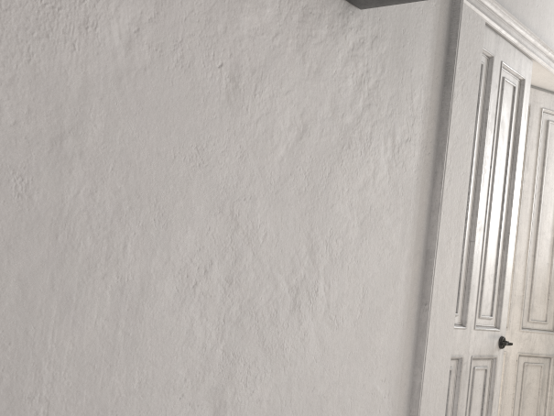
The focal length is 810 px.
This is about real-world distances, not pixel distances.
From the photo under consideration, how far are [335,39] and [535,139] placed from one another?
2830 mm

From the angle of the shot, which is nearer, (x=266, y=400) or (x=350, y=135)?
(x=266, y=400)

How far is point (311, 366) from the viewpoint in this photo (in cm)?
347

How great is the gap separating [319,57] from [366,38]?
385mm

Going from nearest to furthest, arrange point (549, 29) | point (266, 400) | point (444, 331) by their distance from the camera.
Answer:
point (266, 400)
point (444, 331)
point (549, 29)

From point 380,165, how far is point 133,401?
1729 millimetres

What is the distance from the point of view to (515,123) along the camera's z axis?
5151 mm

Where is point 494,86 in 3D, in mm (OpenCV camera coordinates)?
(1298, -721, 4848)

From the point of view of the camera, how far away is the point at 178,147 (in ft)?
9.26

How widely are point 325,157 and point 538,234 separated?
2933 millimetres

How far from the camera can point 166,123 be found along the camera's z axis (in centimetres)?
278

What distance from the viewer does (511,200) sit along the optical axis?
512cm

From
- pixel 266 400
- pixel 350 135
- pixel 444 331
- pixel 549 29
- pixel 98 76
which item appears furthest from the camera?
pixel 549 29

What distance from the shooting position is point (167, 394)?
281 centimetres

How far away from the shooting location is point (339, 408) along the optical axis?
364 centimetres

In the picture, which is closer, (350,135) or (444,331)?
(350,135)

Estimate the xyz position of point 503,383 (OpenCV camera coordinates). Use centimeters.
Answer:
(160, 124, 564)

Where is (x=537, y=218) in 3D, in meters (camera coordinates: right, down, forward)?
(1.89, 0.08, 5.87)

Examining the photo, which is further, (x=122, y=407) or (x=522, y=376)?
(x=522, y=376)

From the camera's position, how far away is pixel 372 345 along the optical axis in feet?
12.6

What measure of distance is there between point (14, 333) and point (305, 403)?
4.88 feet

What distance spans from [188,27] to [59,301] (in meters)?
1.05

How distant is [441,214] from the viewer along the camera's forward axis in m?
4.34
